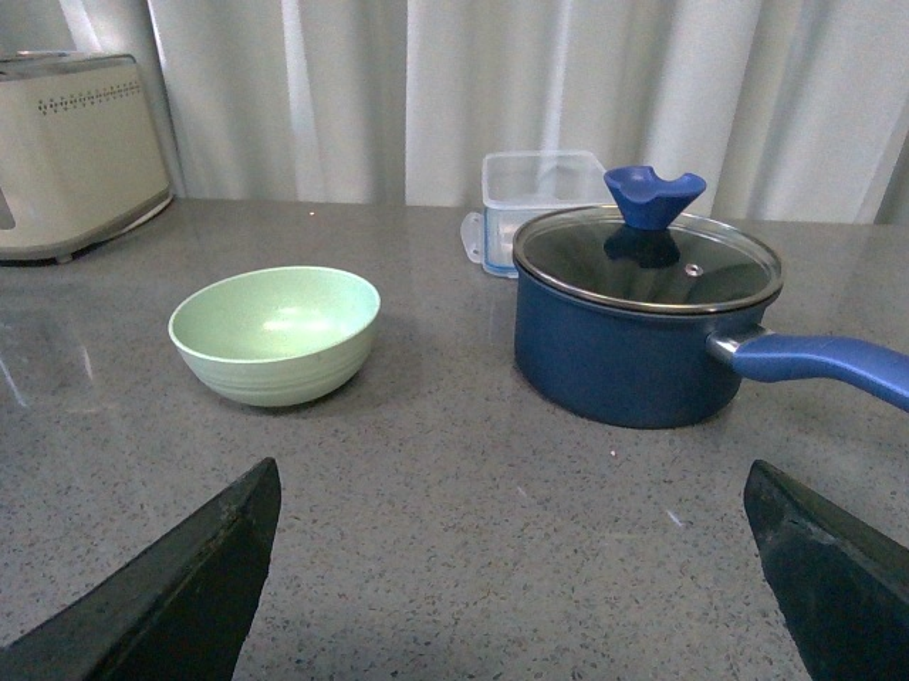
Measure how far the green bowl at 274,332 is from the gripper's fingertips.
35.5 cm.
Would the gripper have to move left or right to meet the pot at 639,332?
Right.
Give the depth of the blue knob at 655,197 relative to the camera.
33.1 cm.
